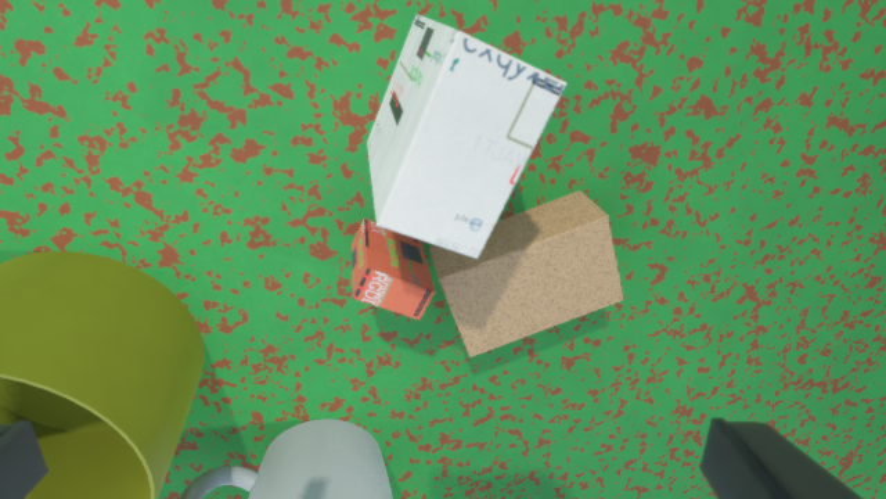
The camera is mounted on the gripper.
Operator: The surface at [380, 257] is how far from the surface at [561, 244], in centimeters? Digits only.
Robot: 8.3
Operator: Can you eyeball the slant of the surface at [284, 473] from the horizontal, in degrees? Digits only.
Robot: 84
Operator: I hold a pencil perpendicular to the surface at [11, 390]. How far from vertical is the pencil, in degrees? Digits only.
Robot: 0
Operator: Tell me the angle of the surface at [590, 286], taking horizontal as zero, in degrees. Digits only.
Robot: 0
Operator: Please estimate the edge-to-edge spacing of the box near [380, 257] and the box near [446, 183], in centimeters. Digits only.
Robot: 3.6
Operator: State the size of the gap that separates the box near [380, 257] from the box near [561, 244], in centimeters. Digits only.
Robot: 0.6
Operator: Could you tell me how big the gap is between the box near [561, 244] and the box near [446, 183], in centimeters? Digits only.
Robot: 3.9
